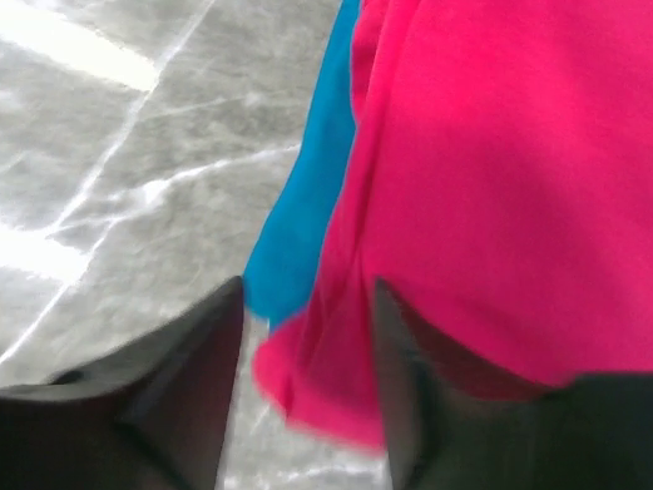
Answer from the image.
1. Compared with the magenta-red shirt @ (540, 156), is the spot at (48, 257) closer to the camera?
Nope.
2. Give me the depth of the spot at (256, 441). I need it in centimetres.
Approximately 27.8 centimetres.
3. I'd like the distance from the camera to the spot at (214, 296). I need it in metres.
Approximately 0.127 metres.
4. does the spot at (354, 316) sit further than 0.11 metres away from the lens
Yep.
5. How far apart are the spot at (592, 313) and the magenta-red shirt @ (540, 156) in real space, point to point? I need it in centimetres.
Approximately 5.7 centimetres.
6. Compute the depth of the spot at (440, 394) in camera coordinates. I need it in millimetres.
Approximately 67 millimetres.
